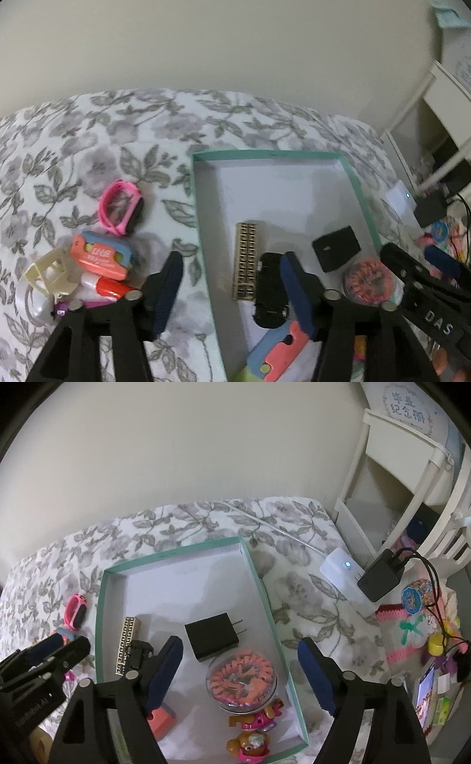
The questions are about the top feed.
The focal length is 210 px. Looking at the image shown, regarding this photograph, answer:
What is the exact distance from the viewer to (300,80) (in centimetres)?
36.2

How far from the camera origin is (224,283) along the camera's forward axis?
0.194 m

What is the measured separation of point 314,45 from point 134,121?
1.143ft

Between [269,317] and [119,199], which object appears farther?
[119,199]

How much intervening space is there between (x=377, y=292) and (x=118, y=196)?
32.3 centimetres

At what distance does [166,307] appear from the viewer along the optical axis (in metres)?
0.075

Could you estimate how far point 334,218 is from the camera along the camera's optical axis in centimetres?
26.2

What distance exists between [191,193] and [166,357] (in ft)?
0.613

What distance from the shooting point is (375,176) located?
1.104 ft

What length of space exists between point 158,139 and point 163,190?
86mm

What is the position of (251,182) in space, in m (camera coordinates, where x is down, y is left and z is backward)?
(-0.011, -0.020, -0.262)

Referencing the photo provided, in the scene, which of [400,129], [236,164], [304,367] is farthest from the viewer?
[400,129]

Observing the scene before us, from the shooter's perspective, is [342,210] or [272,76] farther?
[272,76]

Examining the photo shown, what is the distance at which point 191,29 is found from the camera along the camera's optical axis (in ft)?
0.866

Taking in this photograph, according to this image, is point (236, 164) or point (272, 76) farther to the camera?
point (272, 76)

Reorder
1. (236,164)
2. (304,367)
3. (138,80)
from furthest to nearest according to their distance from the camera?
(138,80) > (236,164) > (304,367)

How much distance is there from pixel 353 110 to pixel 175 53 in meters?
0.413

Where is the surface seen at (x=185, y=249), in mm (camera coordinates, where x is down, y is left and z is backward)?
(62, 53, -207)

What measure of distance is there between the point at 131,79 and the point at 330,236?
42.3 cm

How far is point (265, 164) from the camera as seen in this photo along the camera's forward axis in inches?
10.94

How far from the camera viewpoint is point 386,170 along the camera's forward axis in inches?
14.22

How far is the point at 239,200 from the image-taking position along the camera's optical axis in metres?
0.247

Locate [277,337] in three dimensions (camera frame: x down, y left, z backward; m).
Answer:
(0.139, -0.041, -0.158)
